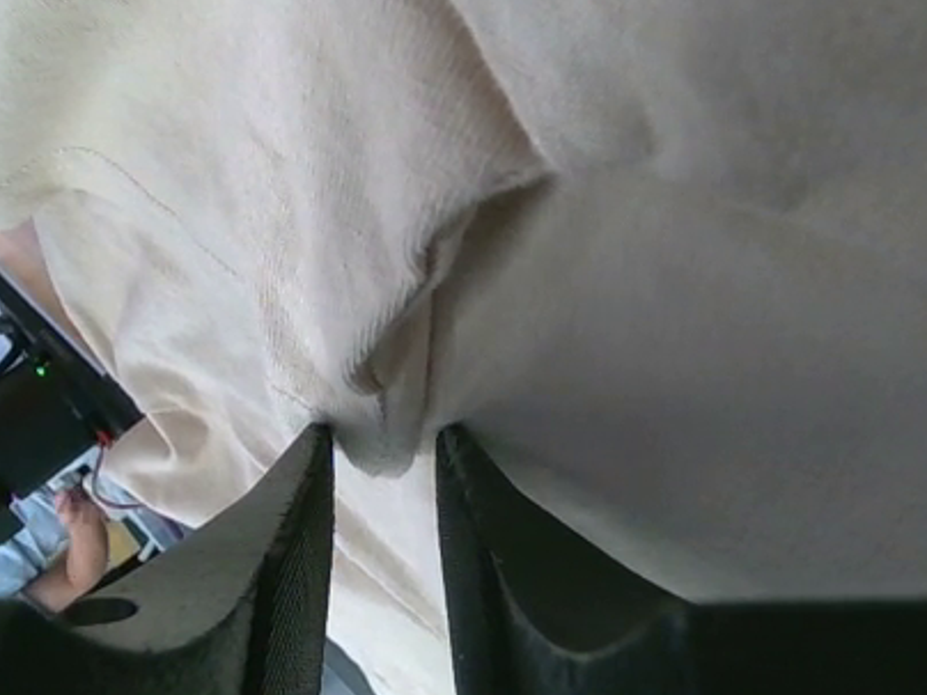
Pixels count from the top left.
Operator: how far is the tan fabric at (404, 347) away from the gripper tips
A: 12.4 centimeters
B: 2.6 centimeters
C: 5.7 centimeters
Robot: B
